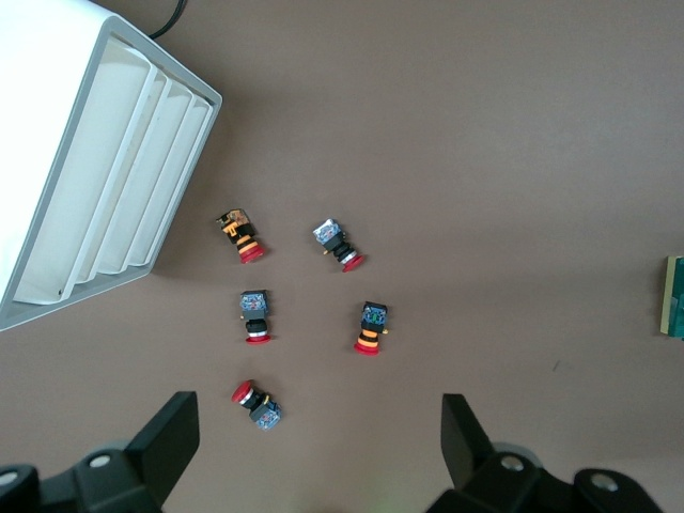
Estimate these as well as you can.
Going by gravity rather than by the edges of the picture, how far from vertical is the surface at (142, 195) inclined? 1°.
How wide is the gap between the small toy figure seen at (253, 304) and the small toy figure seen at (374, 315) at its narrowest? 13 cm.
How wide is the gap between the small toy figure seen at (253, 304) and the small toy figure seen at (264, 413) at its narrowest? 7 cm.
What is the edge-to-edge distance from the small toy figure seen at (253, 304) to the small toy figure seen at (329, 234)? 11 cm.
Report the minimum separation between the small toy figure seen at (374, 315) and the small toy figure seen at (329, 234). 6 cm.
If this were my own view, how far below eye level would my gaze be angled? 82°.
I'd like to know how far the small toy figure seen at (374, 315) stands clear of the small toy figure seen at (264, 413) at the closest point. 16 cm.
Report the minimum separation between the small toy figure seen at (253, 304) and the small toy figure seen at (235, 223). 4 cm.
